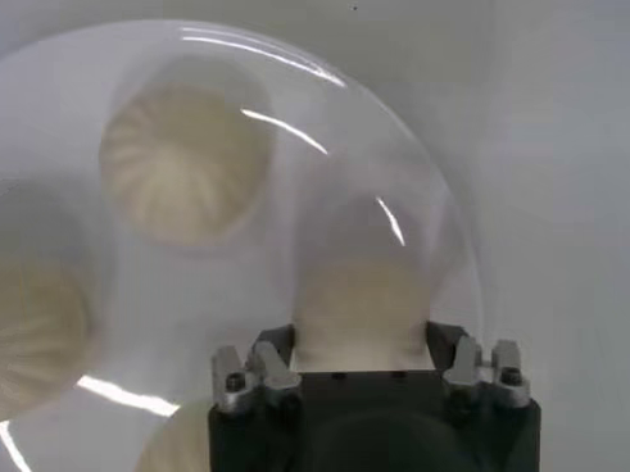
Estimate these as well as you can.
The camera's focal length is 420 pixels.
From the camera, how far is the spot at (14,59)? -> 21.8 centimetres
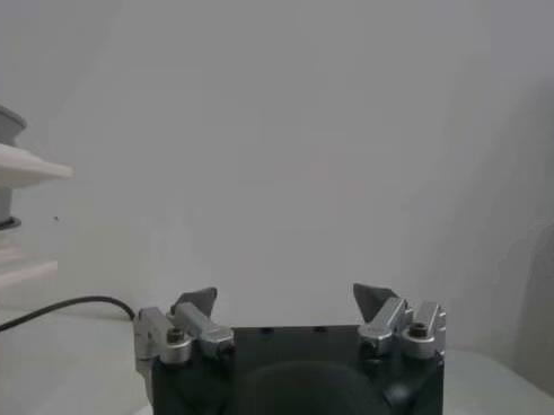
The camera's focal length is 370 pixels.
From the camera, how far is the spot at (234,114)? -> 50.2 centimetres
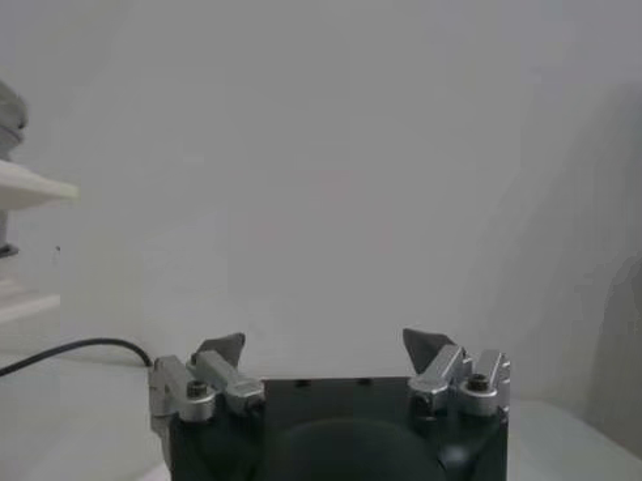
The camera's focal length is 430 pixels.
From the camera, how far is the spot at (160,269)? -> 49.6 centimetres
